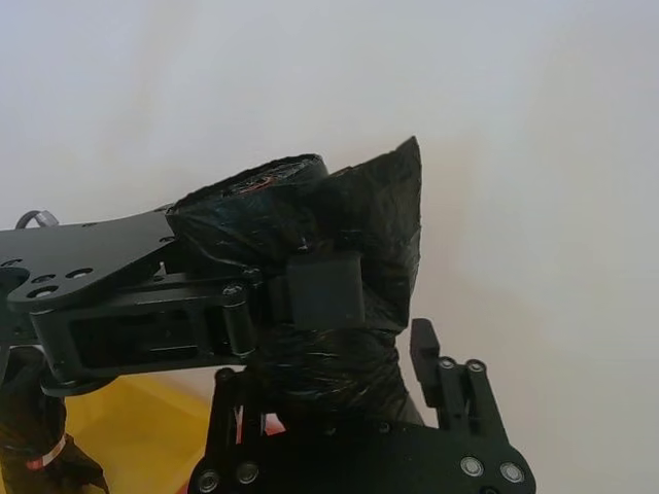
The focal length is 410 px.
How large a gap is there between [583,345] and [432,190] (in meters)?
0.12

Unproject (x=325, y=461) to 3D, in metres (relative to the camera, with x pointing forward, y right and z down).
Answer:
(0.103, 0.000, 0.055)

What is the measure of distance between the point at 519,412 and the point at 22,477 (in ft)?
1.15

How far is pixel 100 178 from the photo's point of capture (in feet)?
1.16

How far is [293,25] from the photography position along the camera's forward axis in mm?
238

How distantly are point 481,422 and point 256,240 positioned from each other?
0.09m

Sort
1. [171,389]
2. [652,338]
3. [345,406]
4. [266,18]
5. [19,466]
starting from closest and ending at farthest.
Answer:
[345,406] < [652,338] < [266,18] < [19,466] < [171,389]

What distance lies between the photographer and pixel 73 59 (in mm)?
327

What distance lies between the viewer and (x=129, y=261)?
4.31 inches

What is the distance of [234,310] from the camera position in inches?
3.73

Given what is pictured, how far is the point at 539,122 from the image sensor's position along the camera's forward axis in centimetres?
19.6

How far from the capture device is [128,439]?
1.320 feet

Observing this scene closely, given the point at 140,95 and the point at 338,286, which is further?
the point at 140,95

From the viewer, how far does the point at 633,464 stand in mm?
237

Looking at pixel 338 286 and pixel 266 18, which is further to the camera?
pixel 266 18

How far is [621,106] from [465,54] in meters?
0.07

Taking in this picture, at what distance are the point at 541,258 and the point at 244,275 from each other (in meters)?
0.18

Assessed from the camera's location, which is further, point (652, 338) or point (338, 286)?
point (652, 338)

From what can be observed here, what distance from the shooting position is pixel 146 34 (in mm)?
287

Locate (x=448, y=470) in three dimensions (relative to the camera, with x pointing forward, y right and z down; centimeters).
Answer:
(9.8, 3.0, 5.5)

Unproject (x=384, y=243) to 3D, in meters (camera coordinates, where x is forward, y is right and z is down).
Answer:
(0.111, 0.016, -0.001)

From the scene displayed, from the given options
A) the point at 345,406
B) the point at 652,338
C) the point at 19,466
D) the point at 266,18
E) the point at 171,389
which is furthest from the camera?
the point at 171,389

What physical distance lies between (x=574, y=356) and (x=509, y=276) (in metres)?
0.06
